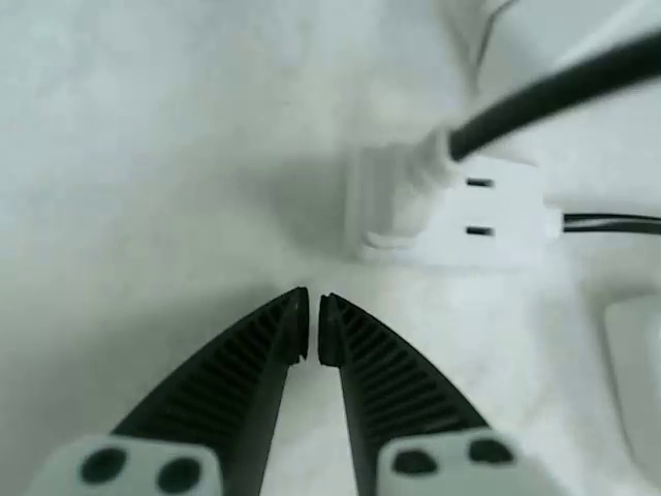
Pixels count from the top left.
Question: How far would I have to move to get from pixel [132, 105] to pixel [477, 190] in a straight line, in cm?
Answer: about 10.5 cm

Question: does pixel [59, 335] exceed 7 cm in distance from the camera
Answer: yes

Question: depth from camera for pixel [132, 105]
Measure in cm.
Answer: about 13.7 cm

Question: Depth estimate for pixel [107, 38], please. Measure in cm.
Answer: about 13.9 cm

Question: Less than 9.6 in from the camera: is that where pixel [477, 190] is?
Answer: yes

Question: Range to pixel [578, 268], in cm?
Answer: about 13.8 cm

